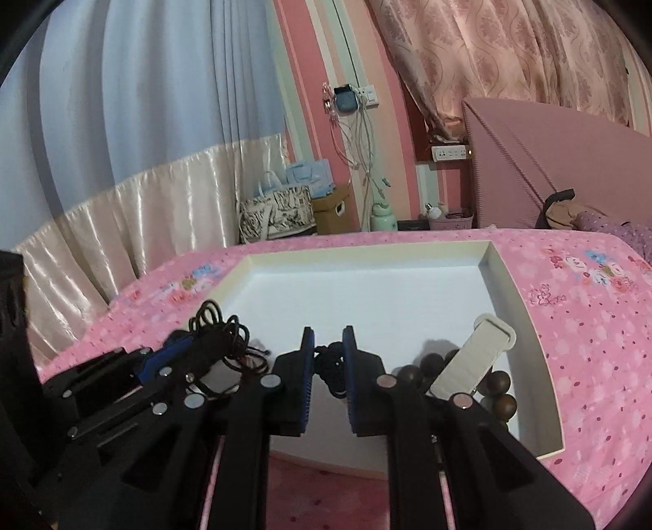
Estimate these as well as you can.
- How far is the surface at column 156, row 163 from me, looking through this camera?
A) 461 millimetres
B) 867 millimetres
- A
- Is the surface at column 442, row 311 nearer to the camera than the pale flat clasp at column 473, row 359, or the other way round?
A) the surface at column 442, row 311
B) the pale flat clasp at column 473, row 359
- B
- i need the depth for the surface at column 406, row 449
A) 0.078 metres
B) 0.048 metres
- B
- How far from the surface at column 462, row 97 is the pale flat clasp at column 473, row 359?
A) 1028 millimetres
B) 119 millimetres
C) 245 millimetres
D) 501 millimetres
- A
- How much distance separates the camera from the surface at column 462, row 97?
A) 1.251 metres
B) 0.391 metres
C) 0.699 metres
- C
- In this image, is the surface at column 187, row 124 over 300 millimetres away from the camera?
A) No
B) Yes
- B
